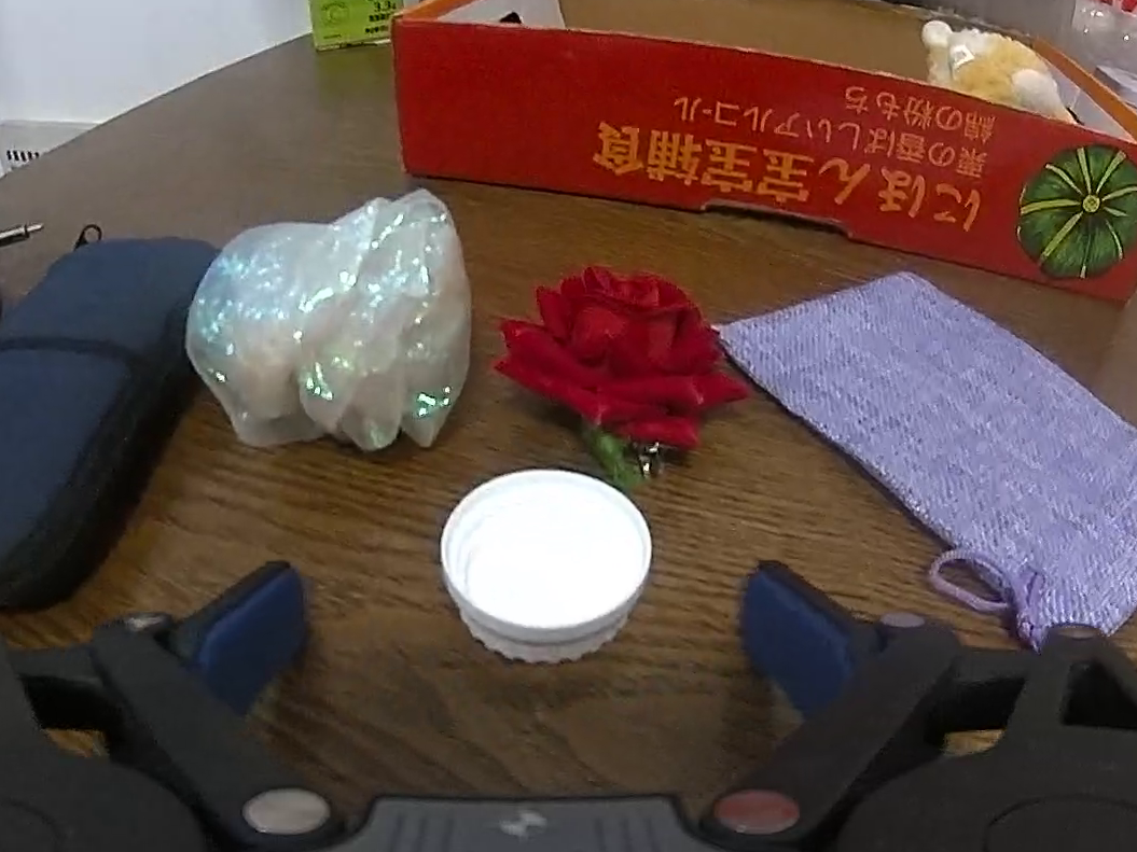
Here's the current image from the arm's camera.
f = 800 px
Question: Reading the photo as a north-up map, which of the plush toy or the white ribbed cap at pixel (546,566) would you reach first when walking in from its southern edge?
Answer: The white ribbed cap.

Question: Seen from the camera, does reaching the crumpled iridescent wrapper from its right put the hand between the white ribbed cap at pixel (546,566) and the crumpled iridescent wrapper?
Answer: Yes.

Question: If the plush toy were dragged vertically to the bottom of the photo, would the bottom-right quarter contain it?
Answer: Yes.

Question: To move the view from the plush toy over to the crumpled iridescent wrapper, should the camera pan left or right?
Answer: Left.

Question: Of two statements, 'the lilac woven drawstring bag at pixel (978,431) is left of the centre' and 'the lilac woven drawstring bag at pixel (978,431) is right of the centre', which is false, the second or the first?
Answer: The first.

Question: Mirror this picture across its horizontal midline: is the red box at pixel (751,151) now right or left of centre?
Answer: Right.

